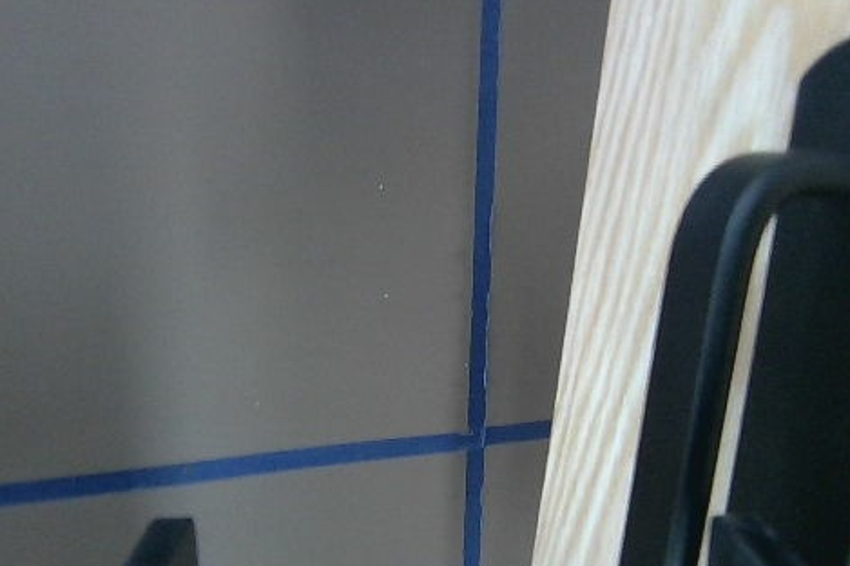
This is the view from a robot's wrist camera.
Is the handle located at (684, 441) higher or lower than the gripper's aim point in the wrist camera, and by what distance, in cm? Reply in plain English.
Should be 2.4 centimeters up.

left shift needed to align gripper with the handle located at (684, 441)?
no

